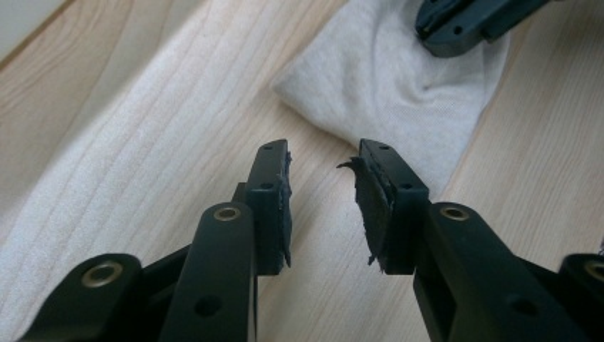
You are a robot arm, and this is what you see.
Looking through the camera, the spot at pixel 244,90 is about 14.1 cm away.
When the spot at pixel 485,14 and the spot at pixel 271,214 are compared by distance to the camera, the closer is the spot at pixel 271,214.
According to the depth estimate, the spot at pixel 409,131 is 12.7 cm from the camera.
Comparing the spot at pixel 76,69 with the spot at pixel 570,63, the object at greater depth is the spot at pixel 570,63.
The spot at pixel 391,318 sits 13.2 cm from the camera.
